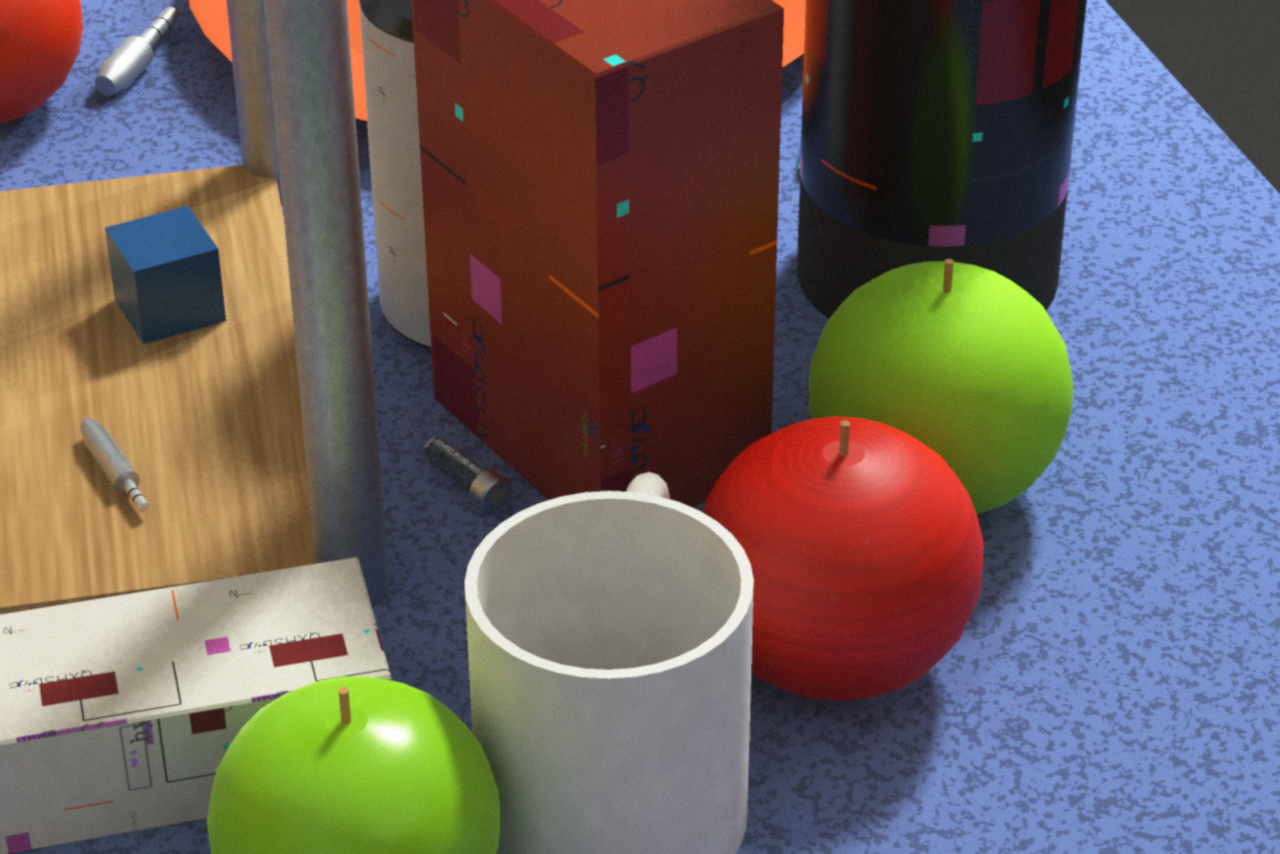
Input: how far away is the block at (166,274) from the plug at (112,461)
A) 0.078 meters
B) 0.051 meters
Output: A
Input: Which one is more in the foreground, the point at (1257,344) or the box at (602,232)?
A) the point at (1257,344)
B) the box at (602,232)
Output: B
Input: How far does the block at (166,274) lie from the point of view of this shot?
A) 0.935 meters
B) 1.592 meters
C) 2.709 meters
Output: A
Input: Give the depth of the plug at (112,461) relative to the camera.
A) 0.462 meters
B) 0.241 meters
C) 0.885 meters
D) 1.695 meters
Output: C
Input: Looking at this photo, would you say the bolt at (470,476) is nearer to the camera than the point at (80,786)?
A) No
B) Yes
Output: A
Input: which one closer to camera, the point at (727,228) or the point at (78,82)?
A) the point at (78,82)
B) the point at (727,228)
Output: B
